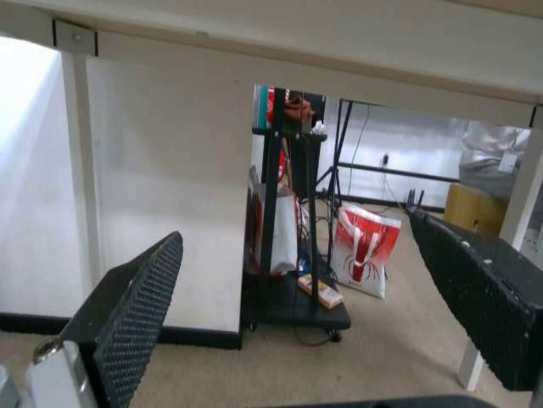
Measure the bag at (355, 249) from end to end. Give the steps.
Actual size ≈ 26.7 cm
Edge pixels: (334, 244), (389, 257)
Apparent size = √((389 - 334)² + (257 - 244)²) = 57 px
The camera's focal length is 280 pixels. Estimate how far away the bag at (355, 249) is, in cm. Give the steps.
Depth = focal length × actual size / apparent size = 280 × 26.7 / 57 = 131.2 cm
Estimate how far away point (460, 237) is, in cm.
9.0
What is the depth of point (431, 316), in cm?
129.8
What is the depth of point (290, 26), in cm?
23.6
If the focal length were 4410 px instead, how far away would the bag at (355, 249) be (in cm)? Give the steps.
Depth = focal length × actual size / apparent size = 4410 × 26.7 / 57 = 2065.7 cm
